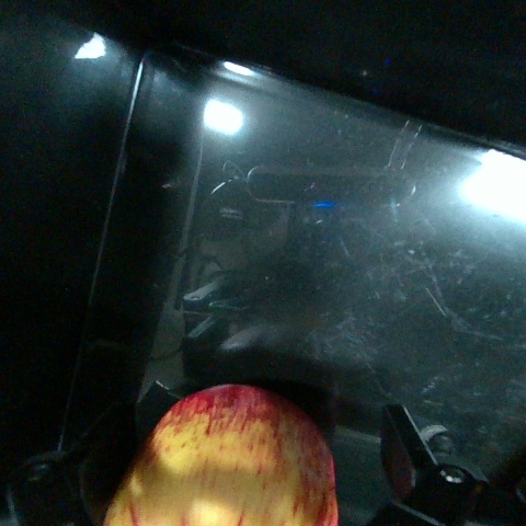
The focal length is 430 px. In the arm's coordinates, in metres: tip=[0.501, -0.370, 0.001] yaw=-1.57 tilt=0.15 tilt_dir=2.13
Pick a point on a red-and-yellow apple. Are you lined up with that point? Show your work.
Red-and-yellow apple: at (225, 467)
Spot straight below the gripper: (260, 421)
Offset right in the picture ≈ 0.001 m
Offset up in the picture ≈ 0.019 m (measured in the arm's xy plane; from this camera angle, the point appears below the landing spot)
Picture right, in the arm's axes = (cos(yaw), sin(yaw)) = (cos(-1.57), sin(-1.57)) = (0.001, -1.000)
Picture up, in the arm's axes = (-sin(yaw), cos(yaw)) = (1.000, 0.001)
Move = offset right × picture right + offset up × picture up = 0.001 × (0.001, -1.000) + 0.019 × (1.000, 0.001) = (0.019, -0.001) m
Goal = tip + move = (0.501, -0.370) + (0.019, -0.001) = (0.520, -0.371) m
Length of the move = √(0.019² + (-0.001)²) = 0.019 m
Lined up (within 0.02 m)? 0.019 < 0.02, so yes
